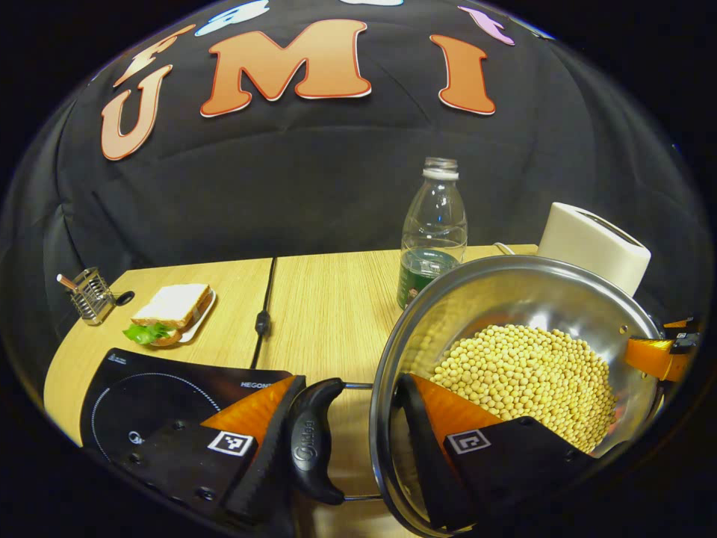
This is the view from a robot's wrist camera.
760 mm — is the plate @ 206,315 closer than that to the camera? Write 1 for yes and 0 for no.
1
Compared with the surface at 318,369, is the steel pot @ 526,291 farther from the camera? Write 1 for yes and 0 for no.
0
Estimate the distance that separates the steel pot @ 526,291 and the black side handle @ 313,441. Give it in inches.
Roughly 8.2 in
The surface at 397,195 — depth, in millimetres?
Roughly 480 mm
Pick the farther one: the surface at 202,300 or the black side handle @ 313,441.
The surface at 202,300
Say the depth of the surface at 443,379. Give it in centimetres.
Roughly 15.4 cm
